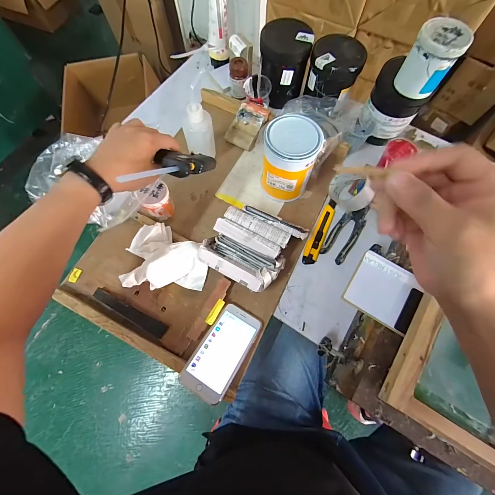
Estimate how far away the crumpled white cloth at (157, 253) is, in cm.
48.7
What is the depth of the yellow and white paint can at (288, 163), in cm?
50.3
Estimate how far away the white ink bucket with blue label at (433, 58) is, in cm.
45.2
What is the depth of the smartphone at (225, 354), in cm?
44.0
